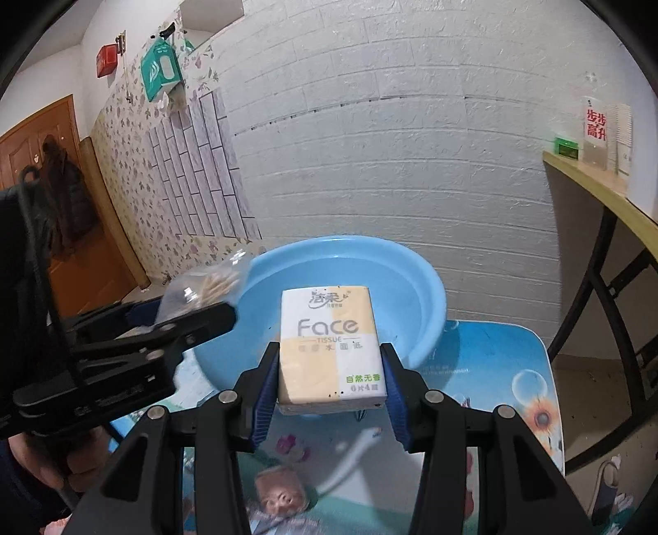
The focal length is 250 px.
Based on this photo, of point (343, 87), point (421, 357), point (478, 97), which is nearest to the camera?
point (421, 357)

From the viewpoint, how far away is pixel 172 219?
1.116 m

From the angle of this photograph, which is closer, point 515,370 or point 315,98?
point 515,370

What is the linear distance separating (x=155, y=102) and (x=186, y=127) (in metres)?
0.185

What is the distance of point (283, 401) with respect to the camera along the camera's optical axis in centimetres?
9.4

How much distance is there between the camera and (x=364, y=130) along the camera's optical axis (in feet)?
1.735

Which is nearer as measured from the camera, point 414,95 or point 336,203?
point 414,95

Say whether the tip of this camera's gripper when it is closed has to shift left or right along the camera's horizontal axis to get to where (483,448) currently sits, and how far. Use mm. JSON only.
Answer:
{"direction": "right", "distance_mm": 48}

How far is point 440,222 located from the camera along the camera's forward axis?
1.941ft

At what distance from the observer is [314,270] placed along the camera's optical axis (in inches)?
13.81

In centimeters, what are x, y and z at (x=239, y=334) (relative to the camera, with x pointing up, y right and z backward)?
(-6.2, -10.8, -28.3)

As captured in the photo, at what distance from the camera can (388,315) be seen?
0.309 meters

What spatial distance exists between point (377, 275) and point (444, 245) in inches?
15.84

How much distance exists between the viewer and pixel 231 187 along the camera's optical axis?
0.820m

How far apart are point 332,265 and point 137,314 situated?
0.836 ft

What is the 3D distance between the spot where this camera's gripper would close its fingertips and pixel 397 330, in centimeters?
17.2

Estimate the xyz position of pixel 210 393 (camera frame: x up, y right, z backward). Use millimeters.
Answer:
(-137, -147, -266)

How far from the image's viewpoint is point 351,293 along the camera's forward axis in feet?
0.418

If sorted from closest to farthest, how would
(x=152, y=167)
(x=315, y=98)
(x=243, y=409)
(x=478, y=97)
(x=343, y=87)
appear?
(x=243, y=409) → (x=478, y=97) → (x=343, y=87) → (x=315, y=98) → (x=152, y=167)

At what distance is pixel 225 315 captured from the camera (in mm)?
140

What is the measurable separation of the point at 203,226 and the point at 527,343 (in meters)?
1.189

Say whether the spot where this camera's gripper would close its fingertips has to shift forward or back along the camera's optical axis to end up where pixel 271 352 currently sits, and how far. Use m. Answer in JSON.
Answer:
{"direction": "back", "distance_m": 0.025}

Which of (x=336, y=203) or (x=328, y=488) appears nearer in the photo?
(x=328, y=488)

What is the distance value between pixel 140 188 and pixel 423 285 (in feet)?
5.179

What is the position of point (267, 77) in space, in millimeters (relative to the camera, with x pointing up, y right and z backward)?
(570, -172, -514)

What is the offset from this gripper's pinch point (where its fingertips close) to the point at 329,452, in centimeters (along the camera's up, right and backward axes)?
(-12.0, -0.2, -6.5)

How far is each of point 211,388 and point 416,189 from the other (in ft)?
1.944
